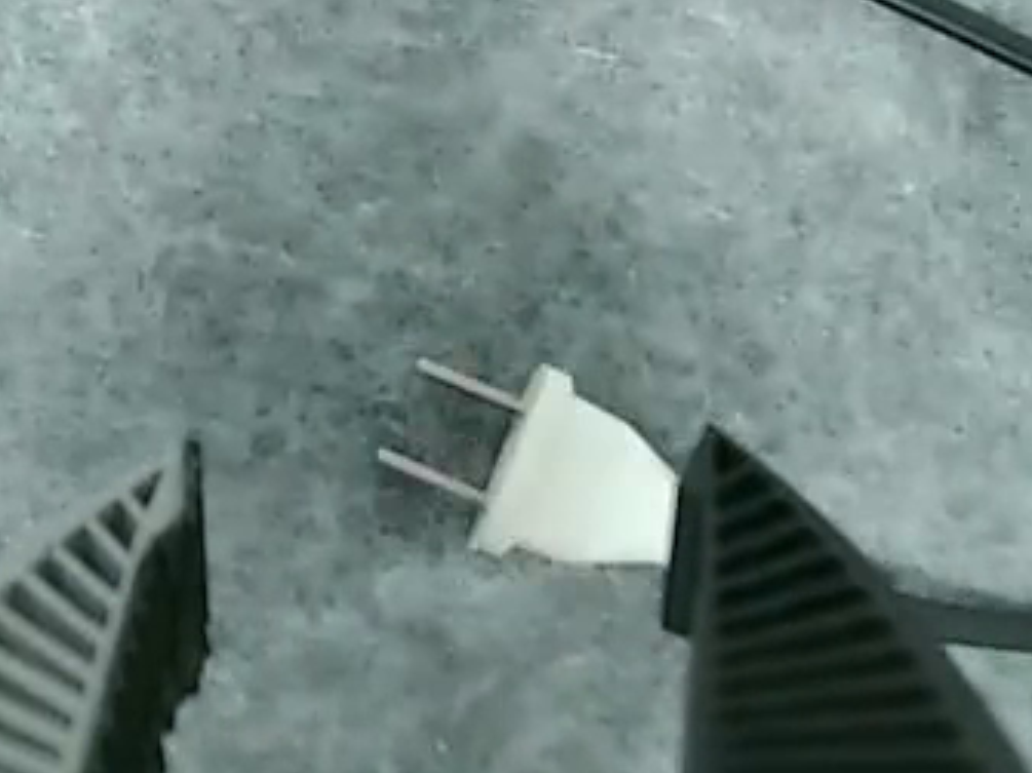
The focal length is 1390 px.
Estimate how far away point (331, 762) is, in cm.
17.2
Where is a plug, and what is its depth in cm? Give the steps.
Pixel: (577, 494)
Edge pixels: (520, 545), (538, 370)
Span in the image = √((538 - 520)² + (545 - 370)²) = 176 px
Real span ≈ 2.2 cm
Depth = focal length · real span / span in the image = 1390 · 2.2 / 176 = 17.4 cm
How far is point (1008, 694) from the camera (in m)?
0.188
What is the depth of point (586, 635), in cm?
18.0
